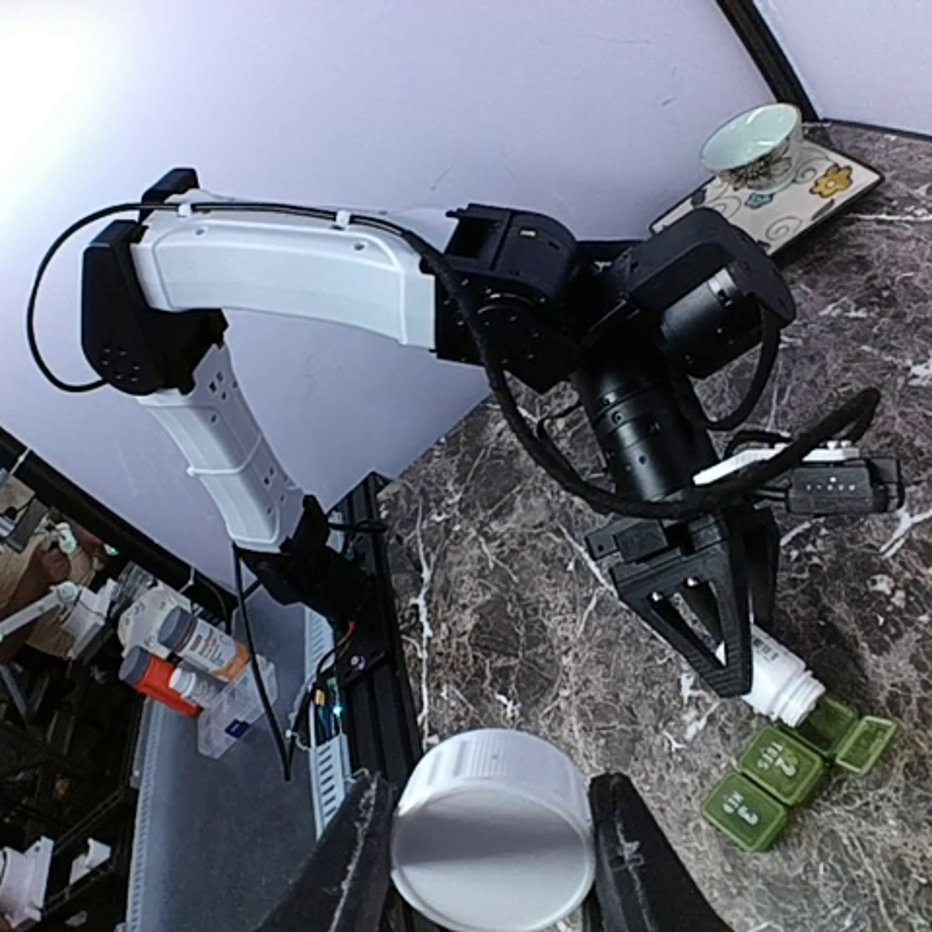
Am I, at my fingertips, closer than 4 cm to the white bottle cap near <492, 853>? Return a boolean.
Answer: true
